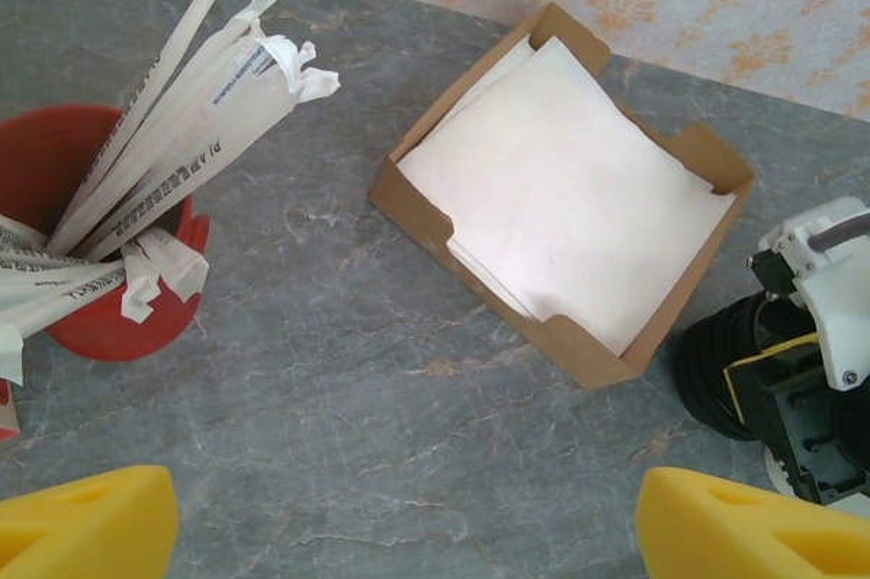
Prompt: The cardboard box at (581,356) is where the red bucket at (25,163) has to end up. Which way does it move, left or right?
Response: right

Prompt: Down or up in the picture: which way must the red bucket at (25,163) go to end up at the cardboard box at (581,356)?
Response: down

